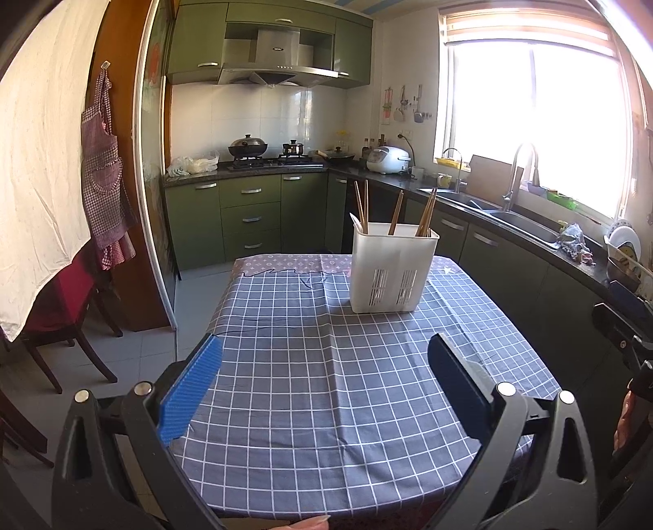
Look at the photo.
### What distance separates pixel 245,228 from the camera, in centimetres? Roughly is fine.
186 cm

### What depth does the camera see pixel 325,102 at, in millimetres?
2145 mm

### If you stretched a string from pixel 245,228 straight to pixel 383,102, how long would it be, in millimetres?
1660 mm

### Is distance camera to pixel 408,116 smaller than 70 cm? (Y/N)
N

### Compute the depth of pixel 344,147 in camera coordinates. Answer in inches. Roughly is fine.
92 in

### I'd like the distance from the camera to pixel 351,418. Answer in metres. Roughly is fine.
0.27 m

